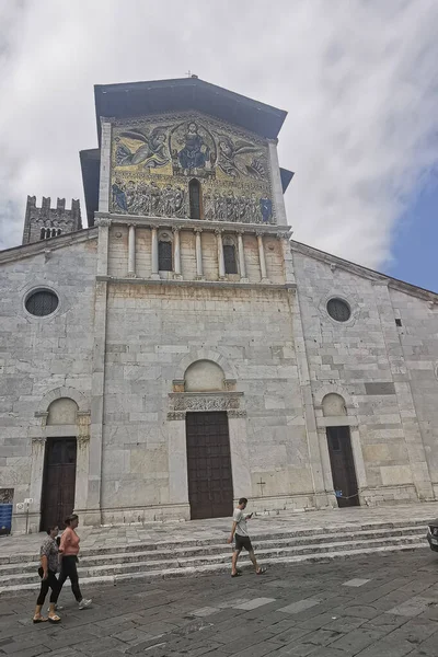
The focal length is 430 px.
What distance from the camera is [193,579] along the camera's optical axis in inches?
347

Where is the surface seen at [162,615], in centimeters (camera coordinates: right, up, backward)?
(-86, -437, -650)

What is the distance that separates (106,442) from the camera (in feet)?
47.9

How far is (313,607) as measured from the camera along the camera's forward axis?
6.31 m

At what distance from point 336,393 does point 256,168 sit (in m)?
11.5

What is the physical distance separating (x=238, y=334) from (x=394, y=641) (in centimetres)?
1281

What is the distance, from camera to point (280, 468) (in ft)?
51.3

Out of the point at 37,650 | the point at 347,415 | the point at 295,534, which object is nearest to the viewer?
the point at 37,650

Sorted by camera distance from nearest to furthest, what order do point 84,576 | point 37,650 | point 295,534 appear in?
point 37,650, point 84,576, point 295,534

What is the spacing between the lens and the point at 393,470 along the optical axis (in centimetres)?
1659

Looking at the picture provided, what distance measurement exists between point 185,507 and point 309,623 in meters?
9.32

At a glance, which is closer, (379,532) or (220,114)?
(379,532)

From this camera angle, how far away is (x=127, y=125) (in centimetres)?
1986

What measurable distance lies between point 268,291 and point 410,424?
7858 millimetres

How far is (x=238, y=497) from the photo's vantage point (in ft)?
48.9

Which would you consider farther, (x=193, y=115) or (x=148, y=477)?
(x=193, y=115)

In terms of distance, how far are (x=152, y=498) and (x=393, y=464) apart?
30.7 ft

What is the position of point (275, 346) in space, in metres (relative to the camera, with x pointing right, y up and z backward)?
(2.28, -0.73, -17.30)

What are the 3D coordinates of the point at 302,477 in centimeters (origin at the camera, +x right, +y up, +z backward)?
(308, -549, -1571)

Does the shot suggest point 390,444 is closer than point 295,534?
No

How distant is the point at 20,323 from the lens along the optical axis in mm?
15430

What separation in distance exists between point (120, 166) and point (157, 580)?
16301mm

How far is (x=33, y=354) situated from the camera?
15133 millimetres
